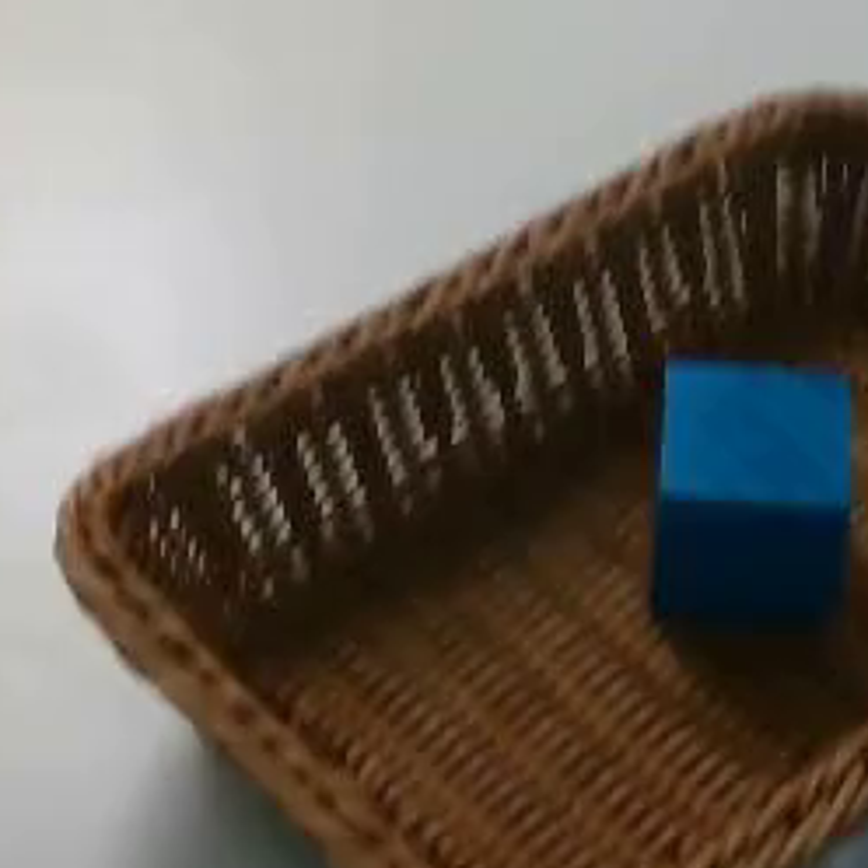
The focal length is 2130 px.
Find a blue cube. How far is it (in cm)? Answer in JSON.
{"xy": [754, 474], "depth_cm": 54.4}
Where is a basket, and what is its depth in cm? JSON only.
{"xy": [372, 561], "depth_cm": 58.9}
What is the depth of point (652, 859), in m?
0.530
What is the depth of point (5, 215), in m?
0.686
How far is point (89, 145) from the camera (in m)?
0.711
